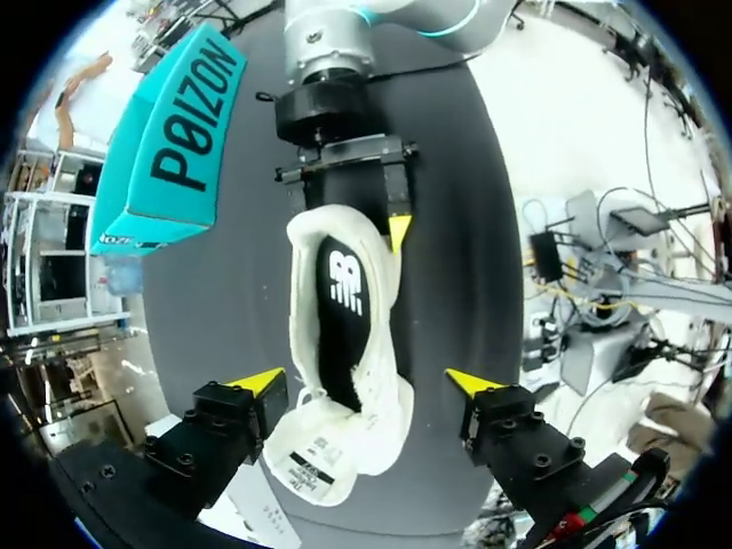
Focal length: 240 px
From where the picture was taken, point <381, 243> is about 0.203 m away.
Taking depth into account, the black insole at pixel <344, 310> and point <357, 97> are 0.191 m apart.
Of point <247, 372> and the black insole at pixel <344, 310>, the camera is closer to the black insole at pixel <344, 310>.
